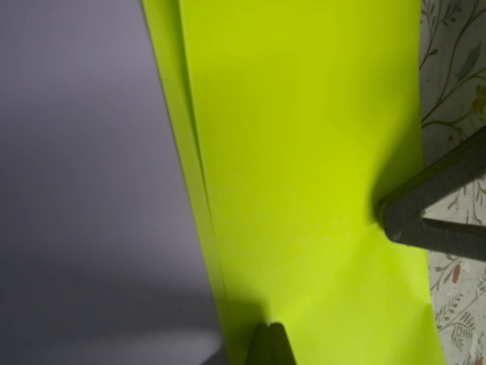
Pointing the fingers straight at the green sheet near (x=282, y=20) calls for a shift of 4 mm to the right and 90 mm up.
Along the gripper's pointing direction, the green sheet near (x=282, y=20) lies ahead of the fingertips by 26 mm.
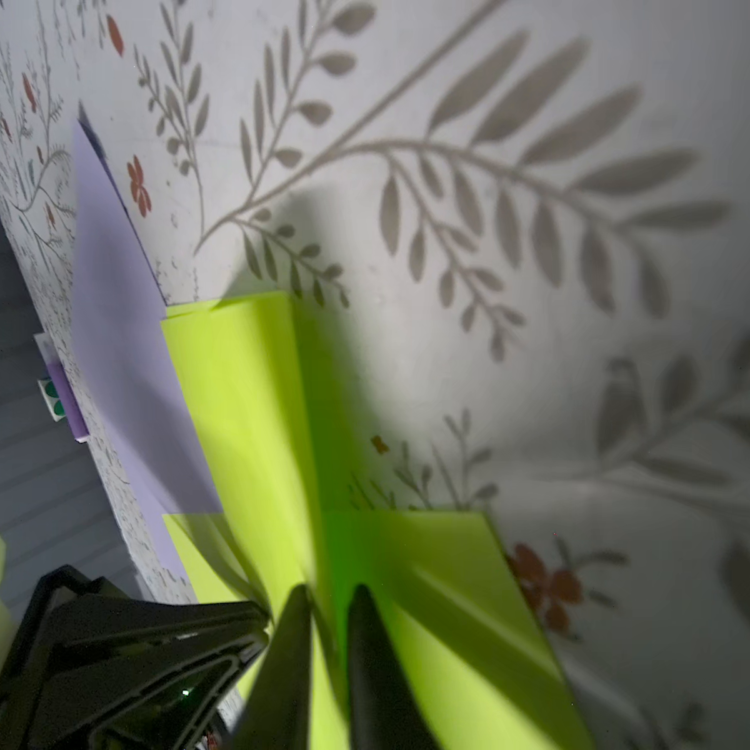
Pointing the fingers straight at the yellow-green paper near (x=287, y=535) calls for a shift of 12 mm to the left and 5 mm up.
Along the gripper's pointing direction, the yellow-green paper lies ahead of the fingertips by 15 mm.
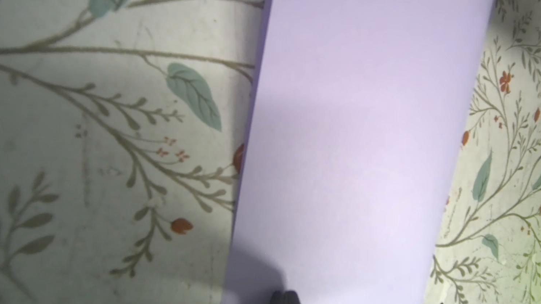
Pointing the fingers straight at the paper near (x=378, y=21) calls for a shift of 36 mm to the right and 92 mm up.
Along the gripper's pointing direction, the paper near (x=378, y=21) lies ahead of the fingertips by 41 mm.
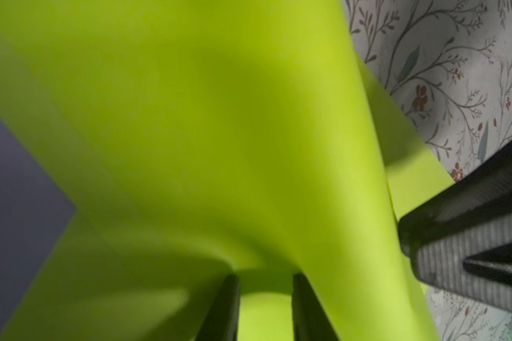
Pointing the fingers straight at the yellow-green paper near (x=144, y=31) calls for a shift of 31 mm to the left and 80 mm up.
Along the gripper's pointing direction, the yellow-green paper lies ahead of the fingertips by 11 mm.
